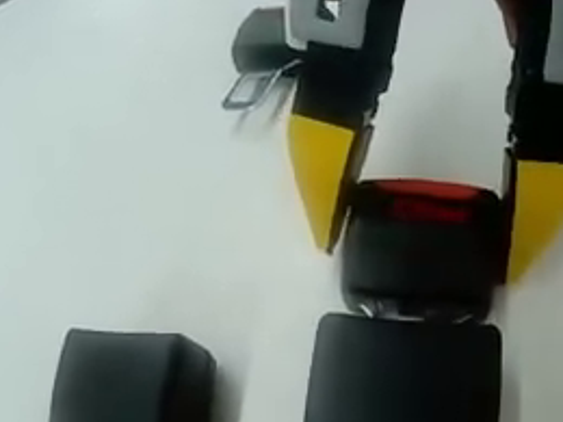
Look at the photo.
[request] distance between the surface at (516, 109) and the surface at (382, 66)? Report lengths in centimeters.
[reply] 4.2
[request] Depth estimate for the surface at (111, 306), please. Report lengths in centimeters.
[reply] 18.1
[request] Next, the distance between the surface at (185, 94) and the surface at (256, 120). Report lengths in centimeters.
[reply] 6.1
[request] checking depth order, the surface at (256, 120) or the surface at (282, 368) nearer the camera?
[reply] surface at (282, 368)
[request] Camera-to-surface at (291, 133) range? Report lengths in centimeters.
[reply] 14.1
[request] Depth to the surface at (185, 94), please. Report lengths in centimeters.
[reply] 26.4
